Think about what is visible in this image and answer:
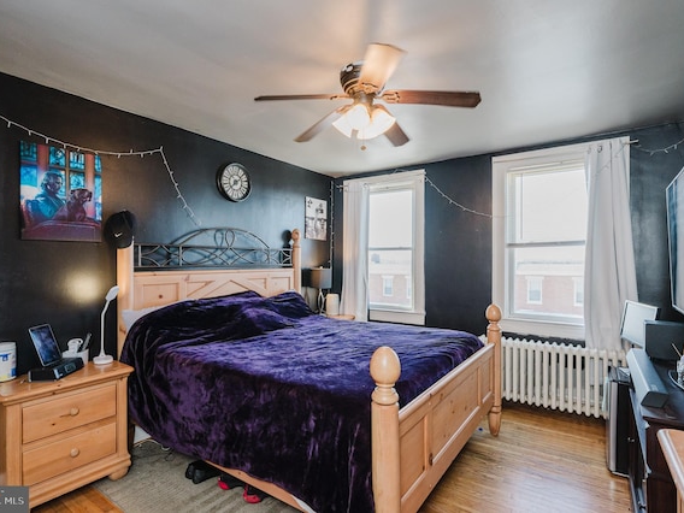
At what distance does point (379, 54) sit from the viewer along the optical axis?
1609mm

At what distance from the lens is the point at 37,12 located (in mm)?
1699

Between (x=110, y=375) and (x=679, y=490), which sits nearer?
(x=679, y=490)

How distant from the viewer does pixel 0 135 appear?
2.24 meters

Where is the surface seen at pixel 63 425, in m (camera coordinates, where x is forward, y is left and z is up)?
(2.13, 1.61, -0.98)

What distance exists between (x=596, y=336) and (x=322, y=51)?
125 inches

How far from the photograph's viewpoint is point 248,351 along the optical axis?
245 cm

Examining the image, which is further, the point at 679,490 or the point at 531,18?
the point at 531,18

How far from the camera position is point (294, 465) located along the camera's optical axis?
5.75 ft

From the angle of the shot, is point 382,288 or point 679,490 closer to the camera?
point 679,490

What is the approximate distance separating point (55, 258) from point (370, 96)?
2.30 metres

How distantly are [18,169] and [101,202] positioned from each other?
513 millimetres

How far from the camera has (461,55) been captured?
2.09 metres

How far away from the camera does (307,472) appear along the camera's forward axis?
5.58ft

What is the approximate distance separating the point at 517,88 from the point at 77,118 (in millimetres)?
3020

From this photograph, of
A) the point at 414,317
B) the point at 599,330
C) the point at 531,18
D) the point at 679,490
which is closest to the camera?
the point at 679,490

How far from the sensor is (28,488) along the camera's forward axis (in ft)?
6.41

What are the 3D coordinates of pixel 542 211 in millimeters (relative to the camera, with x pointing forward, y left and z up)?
(3752, -1963, 443)

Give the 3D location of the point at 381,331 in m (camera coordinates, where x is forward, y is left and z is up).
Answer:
(3.14, -0.32, -0.63)

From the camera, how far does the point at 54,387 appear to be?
2.08 meters

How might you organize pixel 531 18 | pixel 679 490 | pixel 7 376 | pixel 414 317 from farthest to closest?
pixel 414 317, pixel 7 376, pixel 531 18, pixel 679 490

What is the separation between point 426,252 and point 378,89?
8.80ft

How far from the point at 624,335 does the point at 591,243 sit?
80cm
